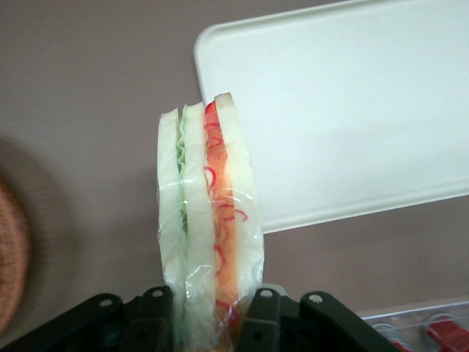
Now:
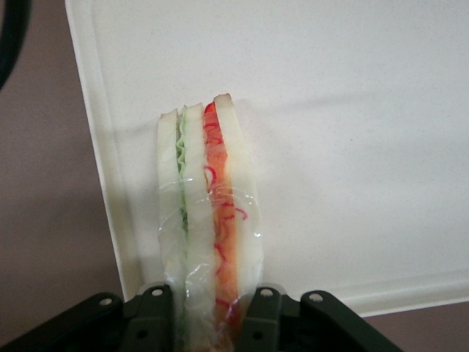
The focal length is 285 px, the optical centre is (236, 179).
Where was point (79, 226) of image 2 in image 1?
hidden
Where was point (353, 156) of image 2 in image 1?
[346, 126]
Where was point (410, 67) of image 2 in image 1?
[375, 76]
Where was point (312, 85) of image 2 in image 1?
[322, 88]
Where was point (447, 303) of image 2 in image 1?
[405, 209]
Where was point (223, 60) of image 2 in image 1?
[273, 77]
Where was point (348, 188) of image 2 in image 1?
[344, 144]
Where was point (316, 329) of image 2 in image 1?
on the gripper
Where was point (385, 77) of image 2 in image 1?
[362, 81]
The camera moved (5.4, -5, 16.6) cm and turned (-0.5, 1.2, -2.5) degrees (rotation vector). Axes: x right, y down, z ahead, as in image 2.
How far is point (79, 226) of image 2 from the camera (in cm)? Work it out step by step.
Match in image 1: hidden, so can't triangulate
Depth ≈ 20.5 cm
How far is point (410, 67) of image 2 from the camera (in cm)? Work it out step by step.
Match in image 1: (375, 76)
Lens distortion: small
With the camera's turn undone = (375, 76) rotated by (0.5, -1.2, 2.5) degrees = (372, 80)
Parallax in x = 372 - 410 = -38 px
Pixels from centre = 372 - 236 = 136 px
Depth = (focal length * move right - pixels from centre * move ahead) / parallax = (285 * 5.4 - 136 * 16.6) / (-38) = (1539 - 2257.6) / (-38) = -718.6 / (-38) = 18.9 cm
